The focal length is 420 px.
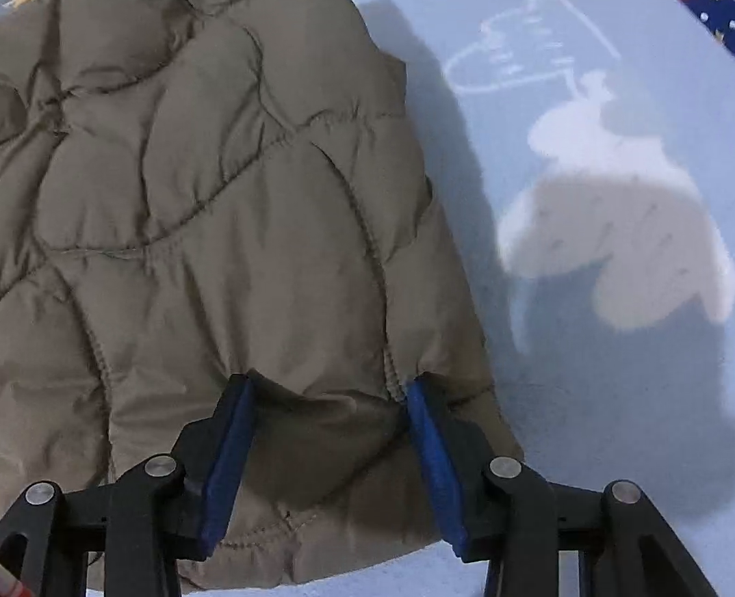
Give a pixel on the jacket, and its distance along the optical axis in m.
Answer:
[146,189], 0.119 m

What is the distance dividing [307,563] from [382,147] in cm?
12.6

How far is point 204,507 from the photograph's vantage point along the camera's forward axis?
6.5cm

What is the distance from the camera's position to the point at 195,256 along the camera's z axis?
117 mm

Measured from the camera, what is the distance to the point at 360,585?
0.430ft

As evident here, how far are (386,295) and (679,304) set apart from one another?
12.7 centimetres

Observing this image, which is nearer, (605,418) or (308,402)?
(308,402)

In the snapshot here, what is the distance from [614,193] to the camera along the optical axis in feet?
0.529

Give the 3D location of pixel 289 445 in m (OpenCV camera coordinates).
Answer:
(-0.020, 0.039, 0.104)

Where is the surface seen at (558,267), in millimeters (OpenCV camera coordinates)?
(77, -12, 156)

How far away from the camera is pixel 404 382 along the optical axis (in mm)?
109

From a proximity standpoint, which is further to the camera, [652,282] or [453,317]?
[652,282]

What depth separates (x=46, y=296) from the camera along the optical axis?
10.6 centimetres

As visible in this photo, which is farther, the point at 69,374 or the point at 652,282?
the point at 652,282

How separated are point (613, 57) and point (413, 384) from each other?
0.232 m

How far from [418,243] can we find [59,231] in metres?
0.118

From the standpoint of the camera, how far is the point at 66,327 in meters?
0.106

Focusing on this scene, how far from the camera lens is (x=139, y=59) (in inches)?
5.46
